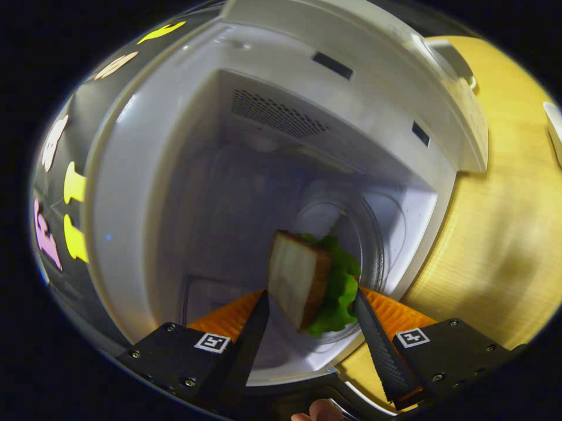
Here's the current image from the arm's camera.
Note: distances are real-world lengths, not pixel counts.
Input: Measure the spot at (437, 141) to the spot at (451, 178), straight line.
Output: Approximately 5.1 cm
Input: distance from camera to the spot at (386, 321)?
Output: Approximately 7.7 cm
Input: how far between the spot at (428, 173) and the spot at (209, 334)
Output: Approximately 17.6 cm
